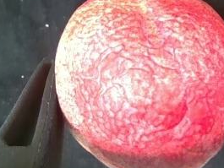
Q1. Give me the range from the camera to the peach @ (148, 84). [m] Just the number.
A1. 0.085

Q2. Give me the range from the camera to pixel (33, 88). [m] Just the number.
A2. 0.110

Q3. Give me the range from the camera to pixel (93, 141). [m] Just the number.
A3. 0.096

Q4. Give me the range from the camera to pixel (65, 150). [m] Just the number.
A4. 0.173

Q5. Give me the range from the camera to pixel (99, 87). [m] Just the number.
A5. 0.089

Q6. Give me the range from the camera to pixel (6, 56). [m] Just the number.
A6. 0.141

